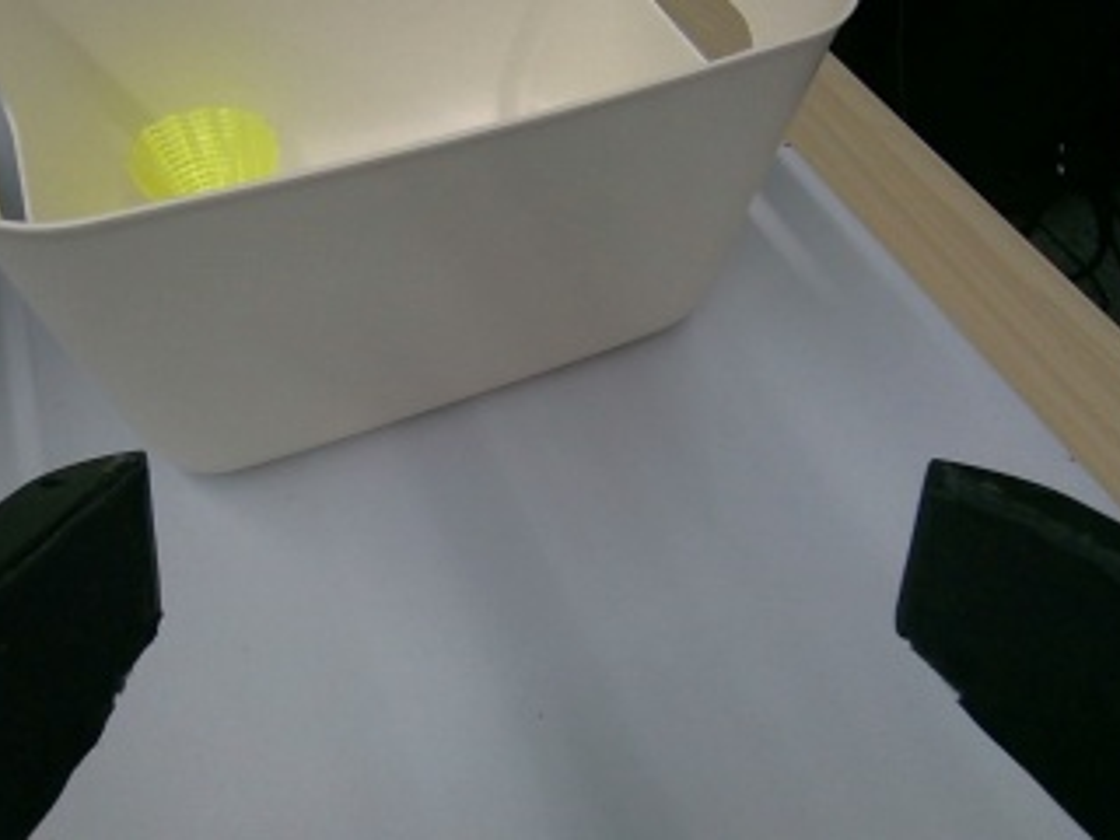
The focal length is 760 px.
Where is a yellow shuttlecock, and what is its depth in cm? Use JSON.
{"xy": [208, 148], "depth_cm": 31.4}
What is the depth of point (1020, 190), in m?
1.26
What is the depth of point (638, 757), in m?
0.25
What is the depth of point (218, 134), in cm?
31.5
